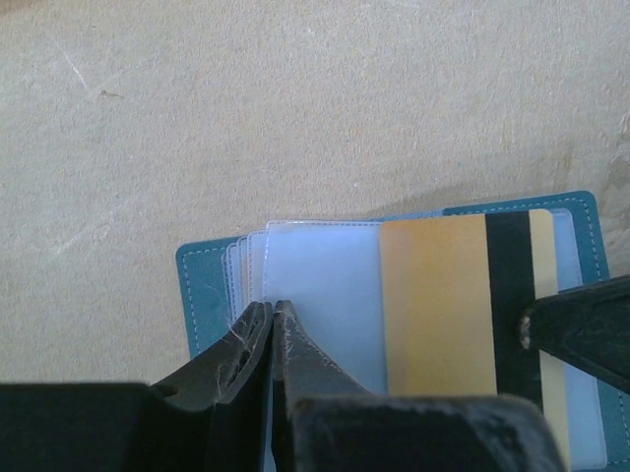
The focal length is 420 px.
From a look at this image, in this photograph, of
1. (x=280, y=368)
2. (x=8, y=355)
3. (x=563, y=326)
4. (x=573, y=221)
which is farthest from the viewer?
(x=573, y=221)

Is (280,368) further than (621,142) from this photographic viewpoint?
No

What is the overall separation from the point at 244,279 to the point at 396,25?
11.1 cm

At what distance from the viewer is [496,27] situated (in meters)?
0.166

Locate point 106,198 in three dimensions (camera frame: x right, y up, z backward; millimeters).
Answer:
(-76, 14, -150)

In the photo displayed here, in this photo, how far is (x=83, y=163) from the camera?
149 millimetres

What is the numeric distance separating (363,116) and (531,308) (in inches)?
3.43

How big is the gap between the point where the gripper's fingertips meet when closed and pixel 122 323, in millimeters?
57

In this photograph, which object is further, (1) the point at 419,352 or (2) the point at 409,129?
(2) the point at 409,129

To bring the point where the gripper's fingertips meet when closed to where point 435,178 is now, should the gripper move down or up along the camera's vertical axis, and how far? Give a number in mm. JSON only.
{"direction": "up", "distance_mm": 48}

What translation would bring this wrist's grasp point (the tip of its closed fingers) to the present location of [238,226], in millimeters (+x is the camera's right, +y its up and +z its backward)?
(-14, 30, -9)

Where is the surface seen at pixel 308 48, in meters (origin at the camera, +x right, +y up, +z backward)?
(-0.003, 0.070, -0.157)

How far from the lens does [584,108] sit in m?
0.171

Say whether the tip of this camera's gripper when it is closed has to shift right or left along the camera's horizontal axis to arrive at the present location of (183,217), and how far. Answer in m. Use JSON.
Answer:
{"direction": "left", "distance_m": 0.034}

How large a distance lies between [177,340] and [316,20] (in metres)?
0.130

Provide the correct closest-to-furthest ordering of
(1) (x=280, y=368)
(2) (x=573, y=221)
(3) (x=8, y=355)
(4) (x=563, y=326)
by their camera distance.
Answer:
(1) (x=280, y=368)
(4) (x=563, y=326)
(3) (x=8, y=355)
(2) (x=573, y=221)

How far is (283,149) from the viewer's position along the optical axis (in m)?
0.157

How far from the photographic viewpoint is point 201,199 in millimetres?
154

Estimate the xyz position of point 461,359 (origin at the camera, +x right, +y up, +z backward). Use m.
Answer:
(0.045, -0.038, -0.132)

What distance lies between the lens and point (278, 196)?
15.8 cm

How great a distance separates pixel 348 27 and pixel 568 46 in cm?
8.7

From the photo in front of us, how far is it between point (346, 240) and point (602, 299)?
0.249 feet

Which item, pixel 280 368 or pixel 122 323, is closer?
pixel 280 368

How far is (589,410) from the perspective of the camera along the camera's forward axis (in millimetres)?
163

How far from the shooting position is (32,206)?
14.7cm

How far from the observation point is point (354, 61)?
16.0cm

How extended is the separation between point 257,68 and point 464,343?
119 mm
